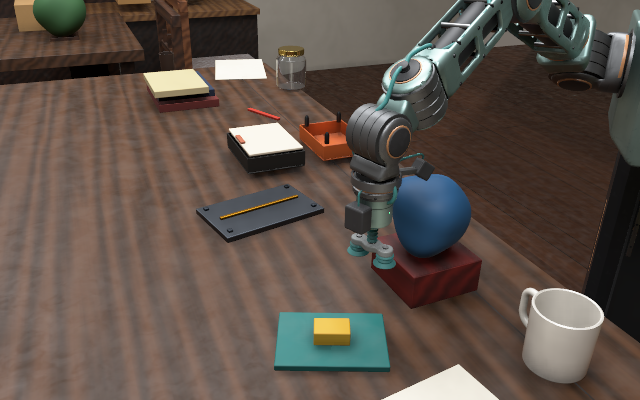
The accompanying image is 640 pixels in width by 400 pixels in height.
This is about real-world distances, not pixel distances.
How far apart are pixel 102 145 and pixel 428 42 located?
0.99 m

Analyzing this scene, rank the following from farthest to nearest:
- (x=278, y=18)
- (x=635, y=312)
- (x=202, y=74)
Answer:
(x=278, y=18) > (x=202, y=74) > (x=635, y=312)

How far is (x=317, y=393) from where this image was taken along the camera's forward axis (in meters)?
0.78

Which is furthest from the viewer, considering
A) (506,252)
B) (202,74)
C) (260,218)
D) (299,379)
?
(202,74)

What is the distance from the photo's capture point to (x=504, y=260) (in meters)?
1.07

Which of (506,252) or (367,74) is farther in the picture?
(367,74)

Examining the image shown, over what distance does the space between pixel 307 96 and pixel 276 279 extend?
1.04 meters

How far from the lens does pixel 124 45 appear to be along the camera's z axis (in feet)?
8.49

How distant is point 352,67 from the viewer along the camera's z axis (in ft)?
17.30

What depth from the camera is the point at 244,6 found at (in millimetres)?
3640

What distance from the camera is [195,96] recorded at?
181.4 centimetres

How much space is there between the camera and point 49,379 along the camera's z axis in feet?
2.60

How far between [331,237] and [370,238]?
287mm

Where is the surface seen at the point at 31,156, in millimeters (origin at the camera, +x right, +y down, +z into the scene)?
(-705, -106, 1460)

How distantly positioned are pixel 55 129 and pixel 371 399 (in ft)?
4.10

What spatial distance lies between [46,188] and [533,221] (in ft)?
7.16

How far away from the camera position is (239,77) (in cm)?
211.2

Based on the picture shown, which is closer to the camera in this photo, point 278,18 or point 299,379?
point 299,379

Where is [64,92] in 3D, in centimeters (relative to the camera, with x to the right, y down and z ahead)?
(-82.6, -34.7, 193.2)

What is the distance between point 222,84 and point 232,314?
4.176 feet

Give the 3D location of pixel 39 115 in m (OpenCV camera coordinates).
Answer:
(-0.811, -0.244, 1.729)

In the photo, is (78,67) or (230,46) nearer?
(78,67)

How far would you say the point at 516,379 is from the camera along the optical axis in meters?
0.81
